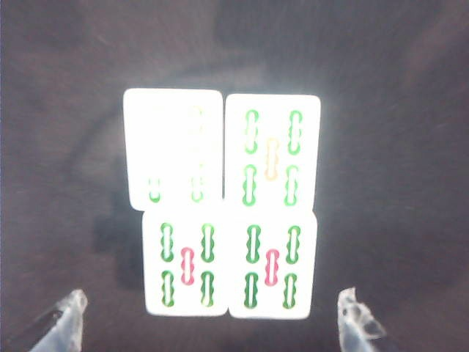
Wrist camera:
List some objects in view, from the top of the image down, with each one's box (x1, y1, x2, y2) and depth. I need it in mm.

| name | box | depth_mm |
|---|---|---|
| white mahjong tile | [123, 89, 223, 210] | 118 |
| white mahjong tile | [142, 205, 227, 316] | 130 |

